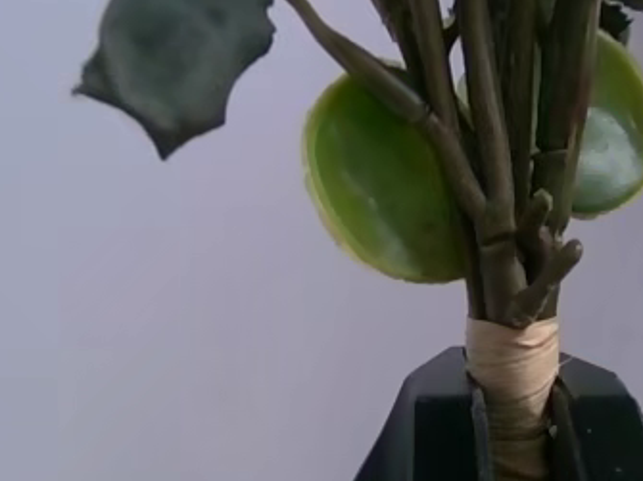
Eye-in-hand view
The surface at x=187, y=131 is how far from the camera? Measure in meters.
0.085
distance camera the surface at x=494, y=18
Measure in meters.
0.081
What is the direct line distance between the surface at x=187, y=131 and the surface at x=356, y=117? Measure in meters.
0.019
What's the distance from my viewpoint to the surface at x=371, y=129? Measure in meters.
0.087
How far off is the surface at x=622, y=416 from whoever took this picture? Measure in meters.
0.073
